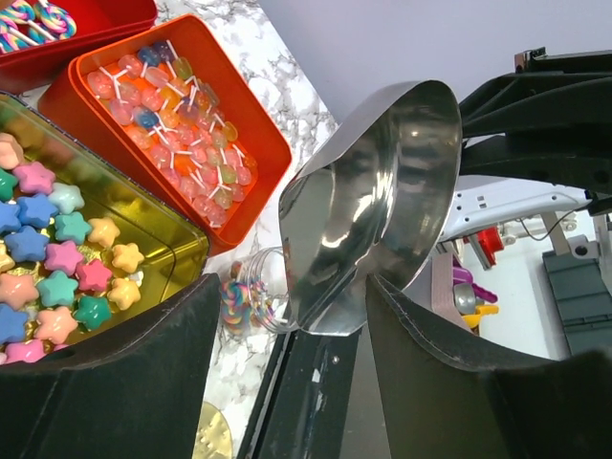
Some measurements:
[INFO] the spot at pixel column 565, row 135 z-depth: 21.6 centimetres.
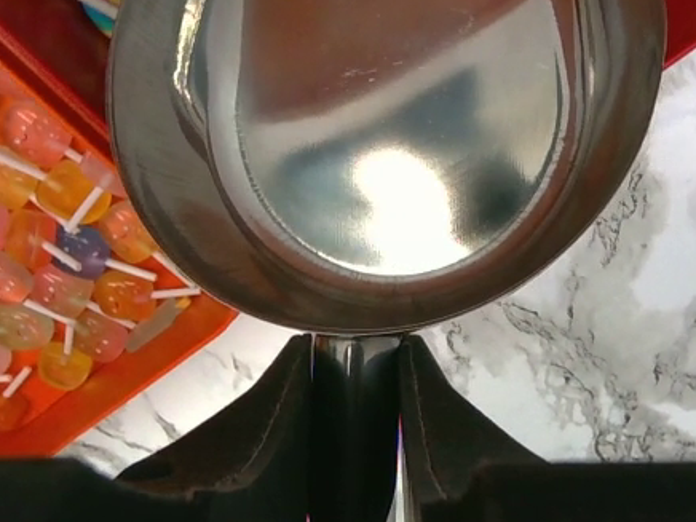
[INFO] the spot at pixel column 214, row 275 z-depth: 11.4 centimetres.
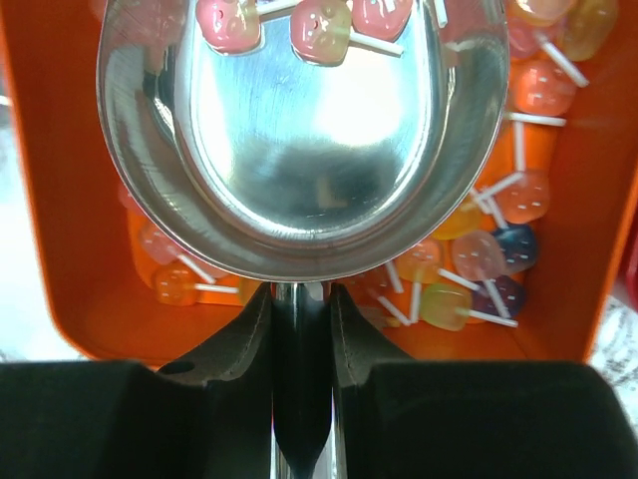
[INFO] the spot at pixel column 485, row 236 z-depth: 16.4 centimetres.
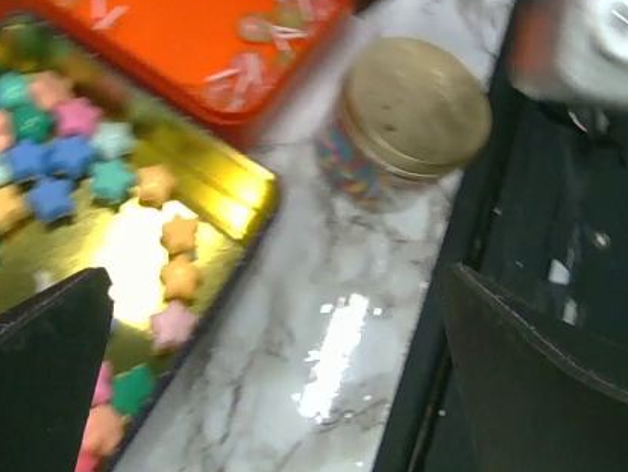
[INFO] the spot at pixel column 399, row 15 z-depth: 43.1 centimetres.
